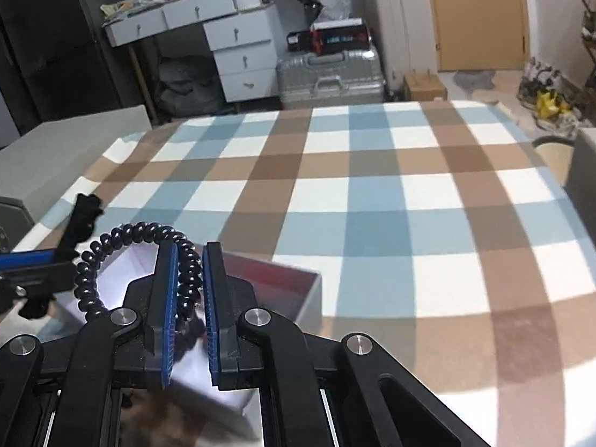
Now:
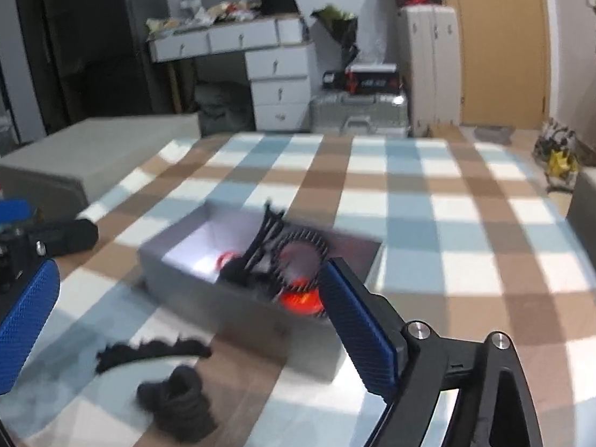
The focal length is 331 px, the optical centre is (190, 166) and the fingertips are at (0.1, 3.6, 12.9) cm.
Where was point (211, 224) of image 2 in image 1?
[133, 248]
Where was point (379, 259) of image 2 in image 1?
[318, 289]
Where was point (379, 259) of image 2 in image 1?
[318, 289]
